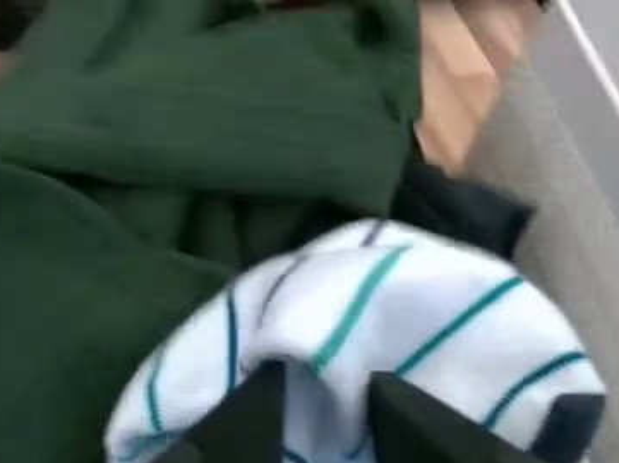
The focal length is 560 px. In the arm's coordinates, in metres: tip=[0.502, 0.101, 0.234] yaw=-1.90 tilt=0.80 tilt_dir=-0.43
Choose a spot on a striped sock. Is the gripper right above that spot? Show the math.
Striped sock: at (362, 343)
Where the gripper would land: (328, 405)
Offset right in the image ≈ 0.004 m
Offset up in the image ≈ 0.010 m
Image right, in the arm's axes = (cos(yaw), sin(yaw)) = (cos(-1.90), sin(-1.90)) = (-0.323, -0.946)
Image up, in the arm's axes = (-sin(yaw), cos(yaw)) = (0.946, -0.323)
Move = offset right × image right + offset up × image up = 0.004 × (-0.323, -0.946) + 0.010 × (0.946, -0.323) = (0.008, -0.007) m
New position = tip + move = (0.502, 0.101) + (0.008, -0.007) = (0.510, 0.094) m
Length of the move = √(0.008² + (-0.007)²) = 0.011 m
Lined up (within 0.02 m)? 0.011 < 0.02, so yes
